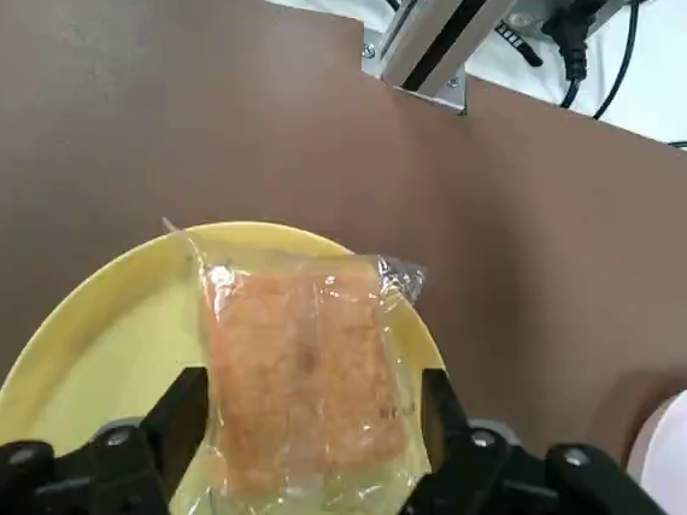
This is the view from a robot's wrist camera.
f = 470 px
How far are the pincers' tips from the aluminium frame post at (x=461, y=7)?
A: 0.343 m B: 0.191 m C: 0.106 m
B: 0.191 m
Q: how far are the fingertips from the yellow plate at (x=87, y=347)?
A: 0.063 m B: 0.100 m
B: 0.100 m
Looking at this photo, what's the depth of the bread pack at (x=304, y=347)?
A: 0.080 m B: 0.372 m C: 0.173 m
C: 0.173 m
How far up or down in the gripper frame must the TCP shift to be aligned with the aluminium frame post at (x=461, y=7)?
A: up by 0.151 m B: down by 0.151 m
A: up by 0.151 m
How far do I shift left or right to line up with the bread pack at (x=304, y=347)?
Left by 0.006 m
